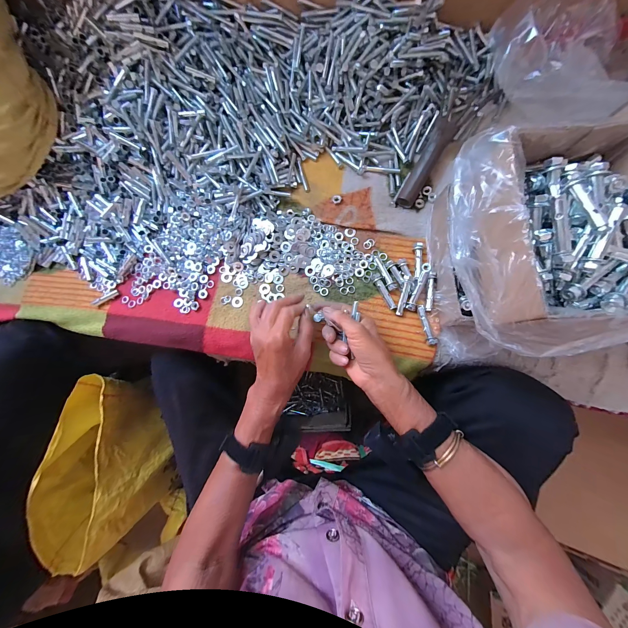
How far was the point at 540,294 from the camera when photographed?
214 millimetres

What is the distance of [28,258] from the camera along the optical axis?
464 millimetres

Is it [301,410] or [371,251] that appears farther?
[301,410]

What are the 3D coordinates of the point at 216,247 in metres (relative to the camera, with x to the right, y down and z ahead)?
(-0.155, -0.105, 0.417)

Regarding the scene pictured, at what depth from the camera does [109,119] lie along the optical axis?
398 mm

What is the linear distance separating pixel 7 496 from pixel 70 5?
77.9 cm

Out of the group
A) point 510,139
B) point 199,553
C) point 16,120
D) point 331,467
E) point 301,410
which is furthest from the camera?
point 301,410

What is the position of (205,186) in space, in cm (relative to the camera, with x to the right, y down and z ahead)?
(-16.7, -19.6, 40.6)

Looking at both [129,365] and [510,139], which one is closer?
[510,139]

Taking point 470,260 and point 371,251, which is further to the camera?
point 371,251

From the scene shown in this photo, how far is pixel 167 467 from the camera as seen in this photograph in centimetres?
54.8

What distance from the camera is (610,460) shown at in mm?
607

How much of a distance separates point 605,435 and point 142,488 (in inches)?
39.54

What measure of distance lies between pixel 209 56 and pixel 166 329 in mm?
426

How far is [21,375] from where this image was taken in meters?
0.43

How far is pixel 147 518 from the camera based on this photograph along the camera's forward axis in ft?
2.15

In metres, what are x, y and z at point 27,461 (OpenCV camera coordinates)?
(-0.505, 0.260, 0.465)

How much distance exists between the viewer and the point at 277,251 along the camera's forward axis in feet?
1.33

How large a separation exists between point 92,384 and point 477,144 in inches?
26.41

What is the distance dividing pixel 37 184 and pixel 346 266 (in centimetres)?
52.5

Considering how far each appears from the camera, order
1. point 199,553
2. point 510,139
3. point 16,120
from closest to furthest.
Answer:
point 510,139, point 199,553, point 16,120

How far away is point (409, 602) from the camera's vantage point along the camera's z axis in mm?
230

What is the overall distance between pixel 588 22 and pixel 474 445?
0.56 metres
